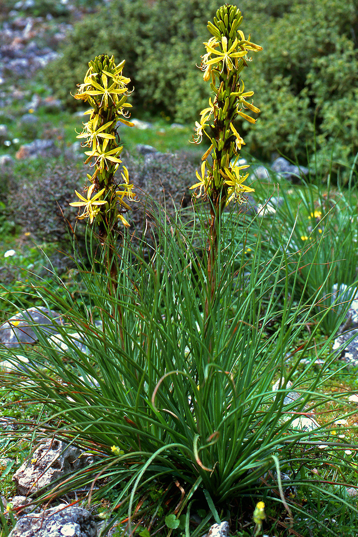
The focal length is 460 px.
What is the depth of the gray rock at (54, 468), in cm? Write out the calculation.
Edge pixels: (19, 492), (89, 456)
Physical span ≈ 34.8 cm
Span in the image = √((89 − 19)² + (492 − 456)²) = 79 px
Depth = focal length × physical span ÷ span in the image = 460 × 34.8 ÷ 79 = 202.6 cm
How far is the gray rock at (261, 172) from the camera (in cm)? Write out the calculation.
Edge pixels: (251, 177), (269, 177)
Physical span ≈ 24.7 cm
Span in the image = 269 − 251 = 18 px
Depth = focal length × physical span ÷ span in the image = 460 × 24.7 ÷ 18 = 631.2 cm
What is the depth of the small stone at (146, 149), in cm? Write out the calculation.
Edge pixels: (136, 148), (157, 151)
Physical span ≈ 30.1 cm
Span in the image = √((157 − 136)² + (151 − 148)²) = 21 px
Depth = focal length × physical span ÷ span in the image = 460 × 30.1 ÷ 21 = 659.3 cm
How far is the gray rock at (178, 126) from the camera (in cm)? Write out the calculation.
Edge pixels: (170, 126), (185, 126)
Physical span ≈ 28.7 cm
Span in the image = 185 − 170 = 15 px
Depth = focal length × physical span ÷ span in the image = 460 × 28.7 ÷ 15 = 880.1 cm
